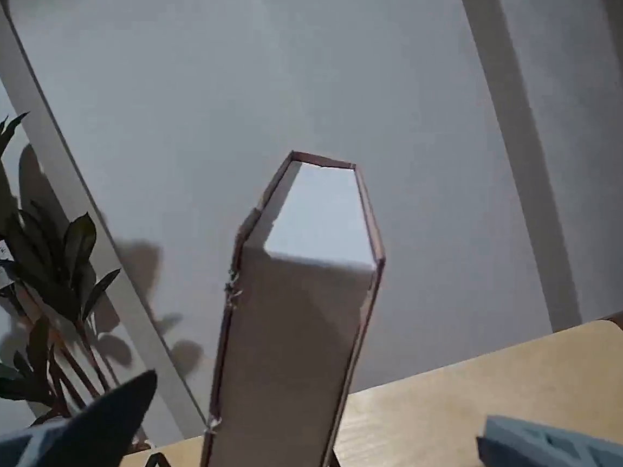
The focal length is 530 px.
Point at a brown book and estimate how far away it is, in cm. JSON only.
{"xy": [306, 263], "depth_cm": 14.8}
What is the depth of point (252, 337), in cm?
15.5
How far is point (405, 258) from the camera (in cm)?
157.1
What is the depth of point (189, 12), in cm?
155.7
